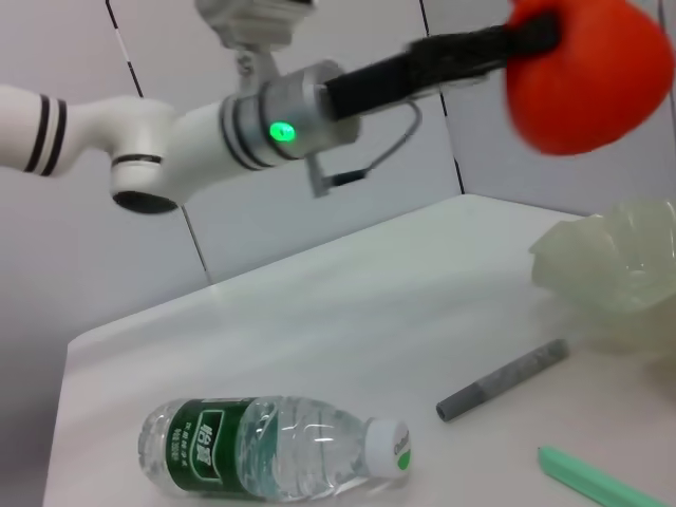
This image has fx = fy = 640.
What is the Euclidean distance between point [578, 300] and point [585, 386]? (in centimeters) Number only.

6

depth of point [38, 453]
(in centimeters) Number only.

85

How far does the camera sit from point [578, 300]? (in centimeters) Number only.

46

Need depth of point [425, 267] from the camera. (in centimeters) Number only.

72

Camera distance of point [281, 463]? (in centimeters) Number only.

38

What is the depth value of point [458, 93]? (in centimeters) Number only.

89

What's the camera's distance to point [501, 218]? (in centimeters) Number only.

81

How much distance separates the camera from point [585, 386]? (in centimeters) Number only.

43

